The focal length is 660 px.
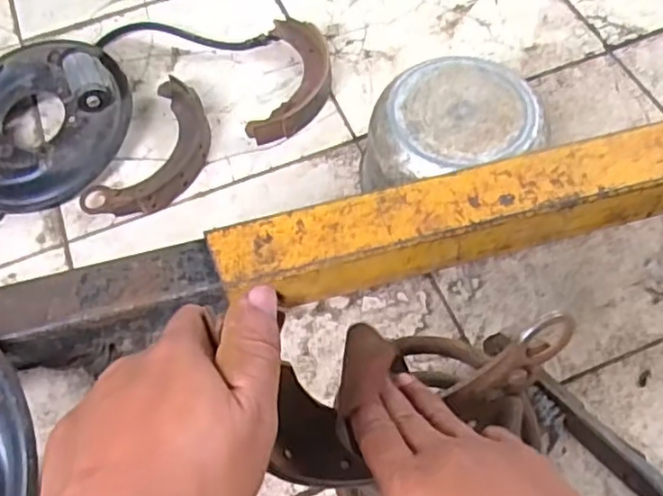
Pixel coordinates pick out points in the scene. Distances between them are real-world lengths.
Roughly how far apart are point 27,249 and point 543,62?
747 millimetres

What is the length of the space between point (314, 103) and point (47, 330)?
1.523ft

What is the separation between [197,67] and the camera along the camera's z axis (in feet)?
3.19

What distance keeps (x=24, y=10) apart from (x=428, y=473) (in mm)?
1044

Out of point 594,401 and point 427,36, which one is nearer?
point 594,401

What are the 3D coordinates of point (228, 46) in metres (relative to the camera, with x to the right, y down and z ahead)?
(-0.154, -0.301, 0.985)

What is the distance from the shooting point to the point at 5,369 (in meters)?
0.58

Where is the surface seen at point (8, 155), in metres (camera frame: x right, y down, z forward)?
(-0.435, -0.125, 0.886)

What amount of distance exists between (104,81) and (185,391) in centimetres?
73.3

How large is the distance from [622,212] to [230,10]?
0.66 metres

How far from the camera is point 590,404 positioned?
702mm

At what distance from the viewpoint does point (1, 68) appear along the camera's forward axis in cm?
92.0

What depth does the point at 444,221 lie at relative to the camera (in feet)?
2.06

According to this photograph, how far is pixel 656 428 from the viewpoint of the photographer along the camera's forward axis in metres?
0.69

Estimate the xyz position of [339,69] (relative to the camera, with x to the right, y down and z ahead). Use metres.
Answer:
(0.011, -0.259, 0.957)

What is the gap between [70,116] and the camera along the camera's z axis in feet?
2.88

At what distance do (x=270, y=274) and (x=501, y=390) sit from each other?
27.1cm

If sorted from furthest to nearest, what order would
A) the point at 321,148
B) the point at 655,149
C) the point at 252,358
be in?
the point at 321,148, the point at 655,149, the point at 252,358

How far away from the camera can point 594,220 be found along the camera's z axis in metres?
0.66

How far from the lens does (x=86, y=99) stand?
0.85m

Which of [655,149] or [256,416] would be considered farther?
[655,149]

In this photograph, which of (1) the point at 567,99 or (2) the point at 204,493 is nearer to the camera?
(2) the point at 204,493

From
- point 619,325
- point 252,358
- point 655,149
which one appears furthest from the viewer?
point 619,325
